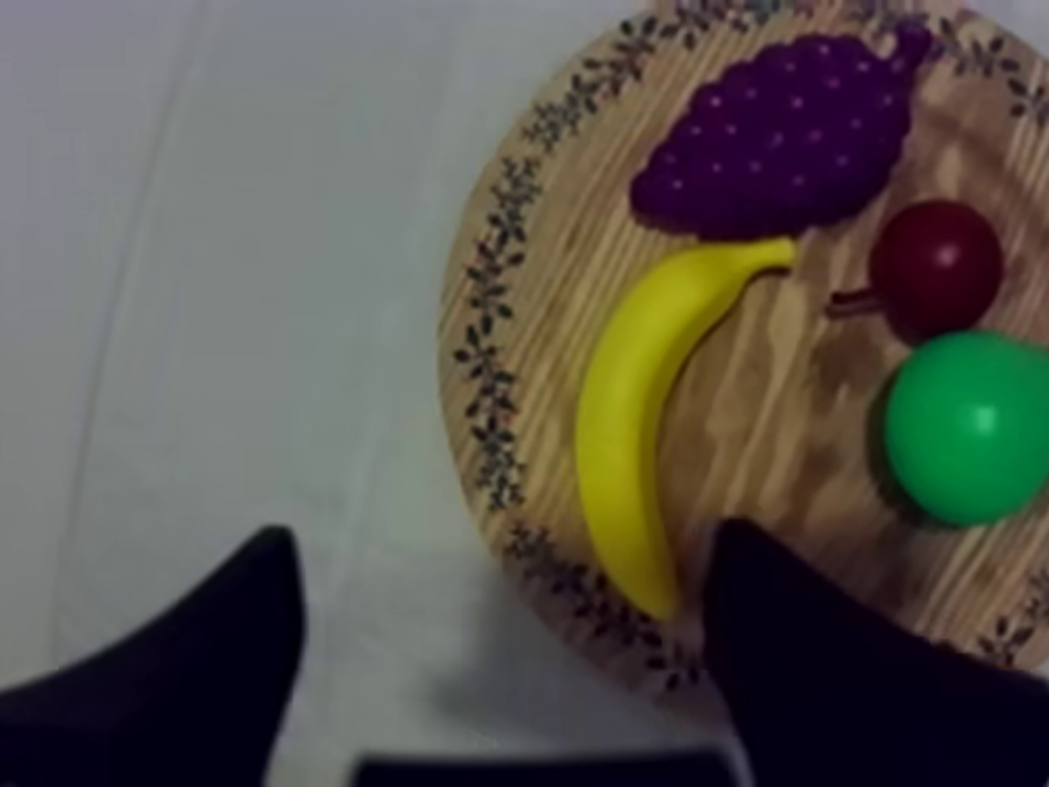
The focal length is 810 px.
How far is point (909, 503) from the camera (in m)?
0.30
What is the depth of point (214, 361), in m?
0.42
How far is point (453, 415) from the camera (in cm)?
36.1
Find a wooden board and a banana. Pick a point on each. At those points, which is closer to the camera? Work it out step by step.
Wooden board: at (995, 589), depth: about 27.7 cm
Banana: at (681, 298), depth: about 30.7 cm
Comparison: 27.7 < 30.7
Closer to the camera: wooden board
